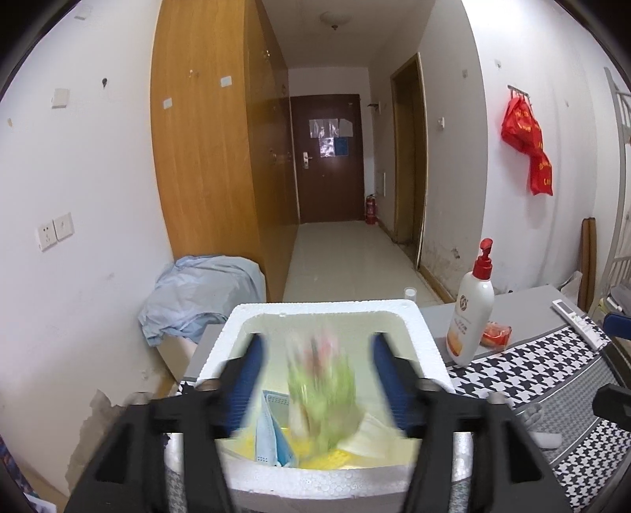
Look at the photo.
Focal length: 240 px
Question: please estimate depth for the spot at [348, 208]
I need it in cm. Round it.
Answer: 370 centimetres

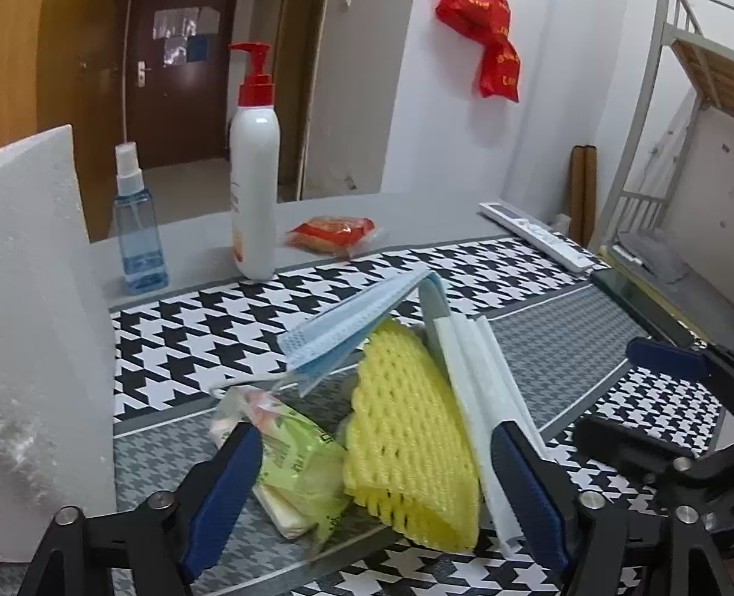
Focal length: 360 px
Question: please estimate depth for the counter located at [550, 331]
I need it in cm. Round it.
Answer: 30 centimetres

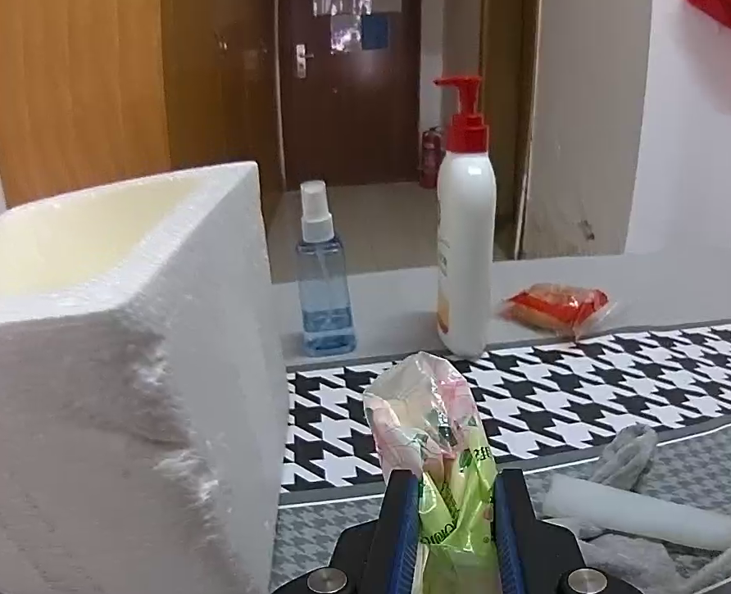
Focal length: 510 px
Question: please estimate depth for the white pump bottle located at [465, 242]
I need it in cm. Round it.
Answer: 33 centimetres

